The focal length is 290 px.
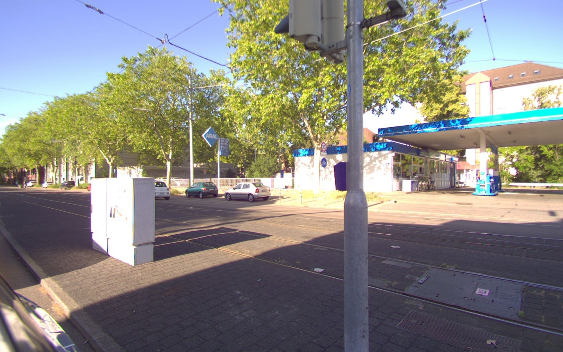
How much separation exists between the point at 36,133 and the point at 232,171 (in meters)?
42.2

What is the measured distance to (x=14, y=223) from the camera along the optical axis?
1005 centimetres

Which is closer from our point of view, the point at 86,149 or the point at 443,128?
the point at 443,128

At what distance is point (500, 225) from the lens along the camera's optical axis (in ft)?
29.4

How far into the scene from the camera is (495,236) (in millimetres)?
6618

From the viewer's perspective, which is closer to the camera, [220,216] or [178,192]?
[220,216]

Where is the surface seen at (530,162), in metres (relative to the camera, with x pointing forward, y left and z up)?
(39.37, -34.02, 1.57)

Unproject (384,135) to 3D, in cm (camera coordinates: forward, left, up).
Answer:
(2292, -841, 301)

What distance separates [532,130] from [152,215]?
25839 millimetres

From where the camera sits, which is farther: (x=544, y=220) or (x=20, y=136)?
(x=20, y=136)

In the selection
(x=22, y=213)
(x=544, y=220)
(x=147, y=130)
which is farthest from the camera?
(x=147, y=130)

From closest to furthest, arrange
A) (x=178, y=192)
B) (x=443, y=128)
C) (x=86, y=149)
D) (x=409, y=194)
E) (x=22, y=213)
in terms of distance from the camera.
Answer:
1. (x=22, y=213)
2. (x=443, y=128)
3. (x=409, y=194)
4. (x=178, y=192)
5. (x=86, y=149)

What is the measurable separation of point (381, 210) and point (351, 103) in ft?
46.4

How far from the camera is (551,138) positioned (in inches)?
980

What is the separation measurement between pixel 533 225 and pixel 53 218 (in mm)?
16622

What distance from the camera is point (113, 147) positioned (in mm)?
49221

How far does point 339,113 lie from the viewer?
2050 centimetres

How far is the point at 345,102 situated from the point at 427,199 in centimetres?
1868

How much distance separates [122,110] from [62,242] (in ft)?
81.3

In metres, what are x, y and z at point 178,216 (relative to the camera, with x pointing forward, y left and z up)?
(11.12, 3.76, -1.53)

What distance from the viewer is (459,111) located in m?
48.0

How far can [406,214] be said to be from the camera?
12865mm

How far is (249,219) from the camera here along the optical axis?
33.2ft
